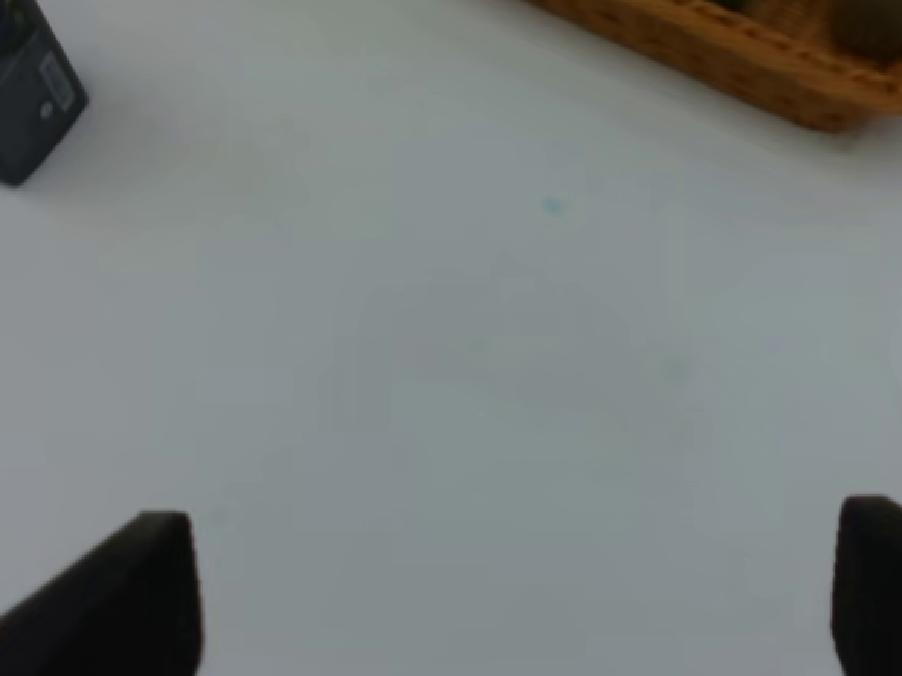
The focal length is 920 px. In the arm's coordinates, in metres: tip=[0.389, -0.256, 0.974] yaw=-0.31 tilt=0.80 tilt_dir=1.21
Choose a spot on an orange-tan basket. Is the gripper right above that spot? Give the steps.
Orange-tan basket: pixel (771, 55)
Spot straight below the gripper: (469, 663)
Error right in the image ~ 0.133 m
Error up in the image ~ 0.253 m
Image right, in the arm's axes = (cos(yaw), sin(yaw)) = (cos(-0.31), sin(-0.31)) = (0.952, -0.305)
Image up, in the arm's axes = (-sin(yaw), cos(yaw)) = (0.305, 0.952)
Move = error right * image right + error up * image up = 0.133 * (0.952, -0.305) + 0.253 * (0.305, 0.952) = (0.204, 0.200) m
New position = tip + move = (0.389, -0.256) + (0.204, 0.200) = (0.593, -0.056) m
Length of the move = sqrt(0.204**2 + 0.200**2) = 0.286 m
Lined up (within 0.02 m)? 0.286 >= 0.02, so no
